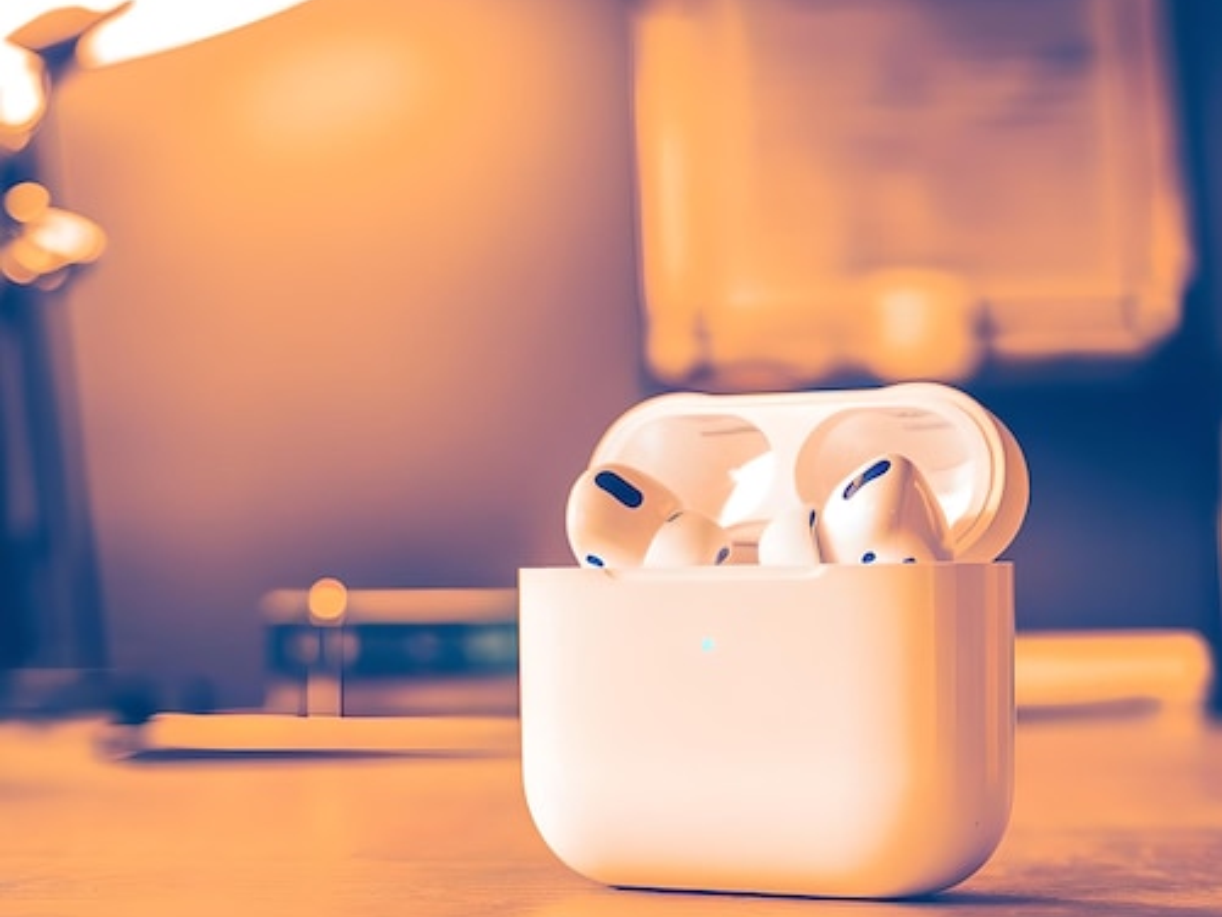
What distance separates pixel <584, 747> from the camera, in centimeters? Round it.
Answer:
28
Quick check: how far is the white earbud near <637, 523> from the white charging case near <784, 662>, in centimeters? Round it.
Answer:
3
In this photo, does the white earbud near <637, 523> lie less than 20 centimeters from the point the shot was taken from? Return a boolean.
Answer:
false
